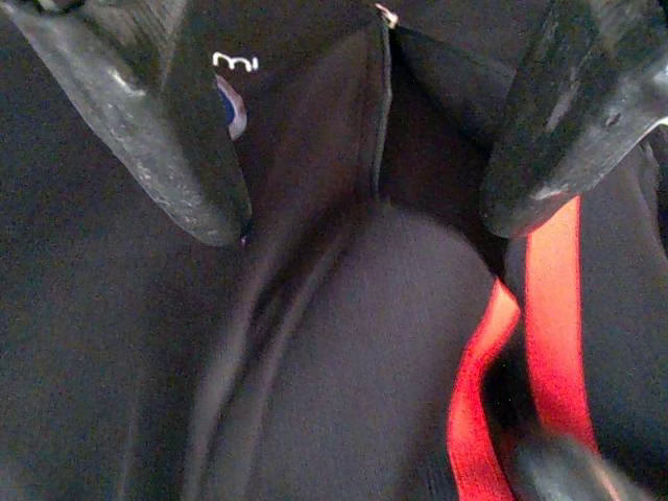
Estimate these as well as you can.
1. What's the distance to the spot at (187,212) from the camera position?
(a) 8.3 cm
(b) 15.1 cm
a
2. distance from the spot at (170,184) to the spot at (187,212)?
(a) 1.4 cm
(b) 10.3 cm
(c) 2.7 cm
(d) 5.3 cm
a
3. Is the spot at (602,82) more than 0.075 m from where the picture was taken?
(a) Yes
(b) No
b
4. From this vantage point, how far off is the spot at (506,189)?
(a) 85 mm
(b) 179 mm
a
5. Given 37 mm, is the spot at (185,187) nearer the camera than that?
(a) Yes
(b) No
b
